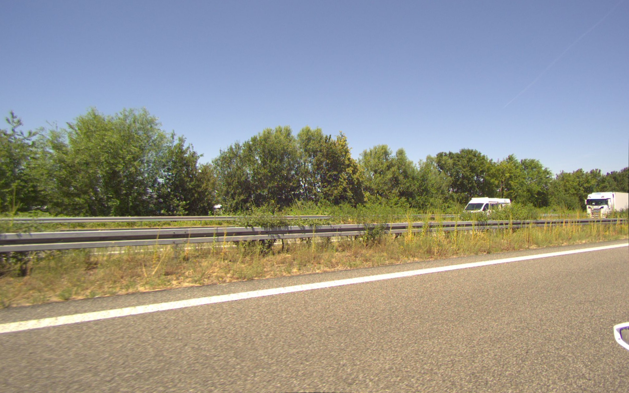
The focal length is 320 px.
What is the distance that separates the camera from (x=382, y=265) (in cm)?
713

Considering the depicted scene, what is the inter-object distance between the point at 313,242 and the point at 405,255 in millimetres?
2467

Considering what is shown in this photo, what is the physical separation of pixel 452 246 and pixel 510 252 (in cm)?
152

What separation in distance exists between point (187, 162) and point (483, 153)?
44238mm

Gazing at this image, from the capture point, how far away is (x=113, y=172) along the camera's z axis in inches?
951

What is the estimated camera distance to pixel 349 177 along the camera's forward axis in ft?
122

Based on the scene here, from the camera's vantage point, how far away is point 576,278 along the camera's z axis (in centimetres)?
635

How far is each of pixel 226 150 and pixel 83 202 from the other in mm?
12201

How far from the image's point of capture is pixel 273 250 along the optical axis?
7623 mm

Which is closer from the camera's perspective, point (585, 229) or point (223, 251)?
point (223, 251)

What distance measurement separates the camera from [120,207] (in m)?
24.3

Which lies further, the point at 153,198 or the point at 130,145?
the point at 153,198

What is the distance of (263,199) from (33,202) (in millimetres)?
17416

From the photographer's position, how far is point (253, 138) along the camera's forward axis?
3182cm

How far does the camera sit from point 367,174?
136ft

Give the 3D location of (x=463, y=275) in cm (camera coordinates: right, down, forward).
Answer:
(287, 145, 631)

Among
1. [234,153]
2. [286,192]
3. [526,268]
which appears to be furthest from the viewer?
[286,192]

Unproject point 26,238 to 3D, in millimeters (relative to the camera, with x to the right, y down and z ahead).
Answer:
(-5052, 657, 5616)

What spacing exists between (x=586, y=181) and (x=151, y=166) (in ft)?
265

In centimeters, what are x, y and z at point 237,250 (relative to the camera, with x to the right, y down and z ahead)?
(-180, 113, 731)

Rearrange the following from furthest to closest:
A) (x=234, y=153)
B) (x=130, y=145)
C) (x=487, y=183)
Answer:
(x=487, y=183), (x=234, y=153), (x=130, y=145)

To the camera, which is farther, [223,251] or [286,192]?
[286,192]

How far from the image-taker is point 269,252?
24.5 ft
